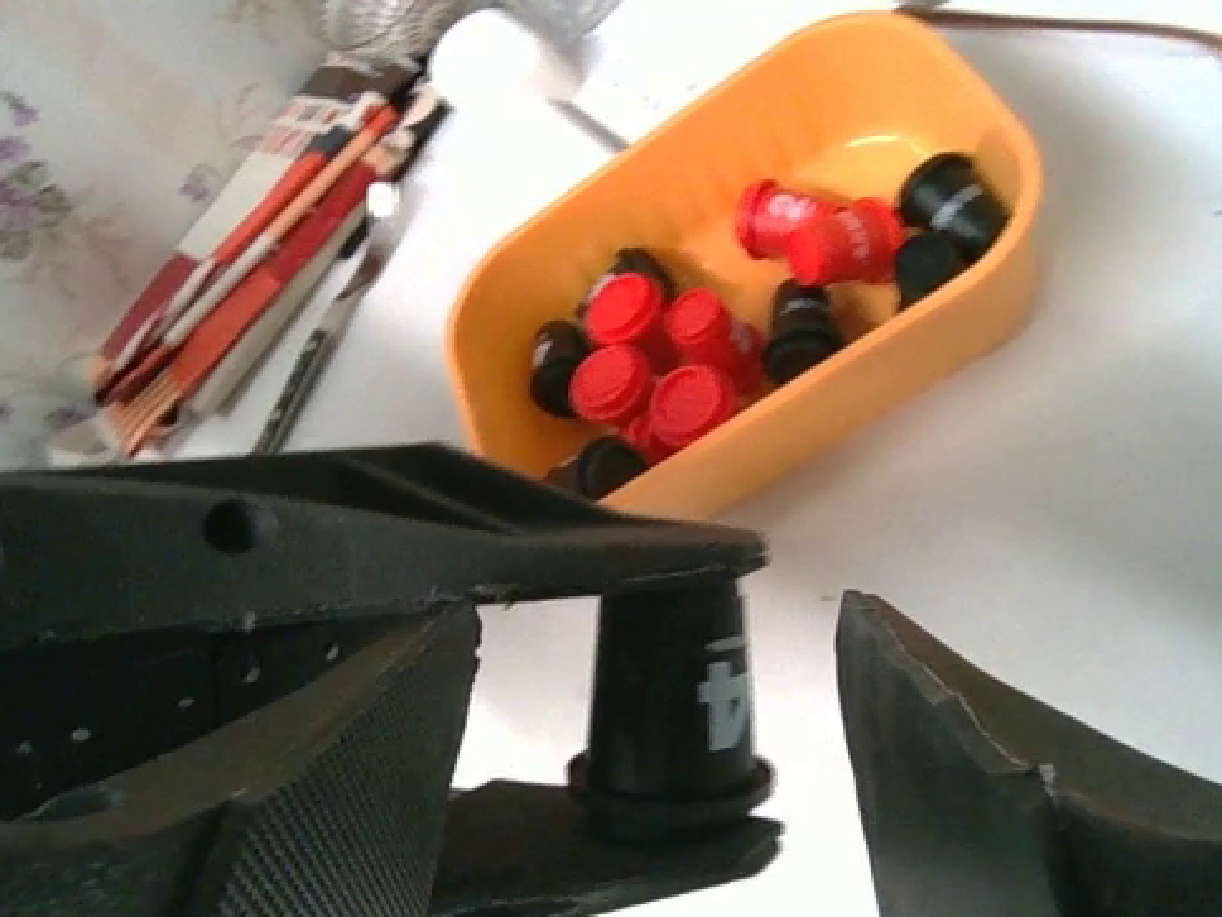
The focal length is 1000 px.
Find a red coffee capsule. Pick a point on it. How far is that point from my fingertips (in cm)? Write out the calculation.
Where the fingertips would meet: pixel (618, 627), depth ≈ 14.9 cm
Red coffee capsule: pixel (847, 246), depth ≈ 39.8 cm
Forward = object depth − fingertip depth = 39.8 − 14.9 = 24.9 cm
Right of the fingertips ≈ 8.2 cm
Down from the fingertips ≈ -12.2 cm
Total distance = √(forward² + right² + down²) = √(24.9² + 8.2² + (-12.2)²) = 28.9 cm
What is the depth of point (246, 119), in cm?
72.7
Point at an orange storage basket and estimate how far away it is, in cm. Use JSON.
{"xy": [864, 94], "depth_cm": 43.7}
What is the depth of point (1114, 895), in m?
0.059
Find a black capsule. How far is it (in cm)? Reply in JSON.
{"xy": [804, 334], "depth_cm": 39.6}
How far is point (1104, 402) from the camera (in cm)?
36.4
